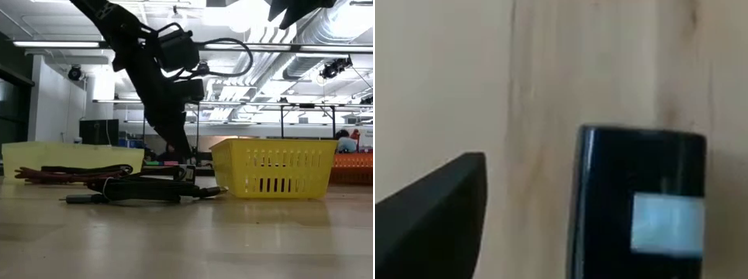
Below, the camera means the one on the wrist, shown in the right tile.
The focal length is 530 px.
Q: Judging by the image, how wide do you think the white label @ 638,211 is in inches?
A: Side to side, the width of the white label @ 638,211 is about 0.7 inches.
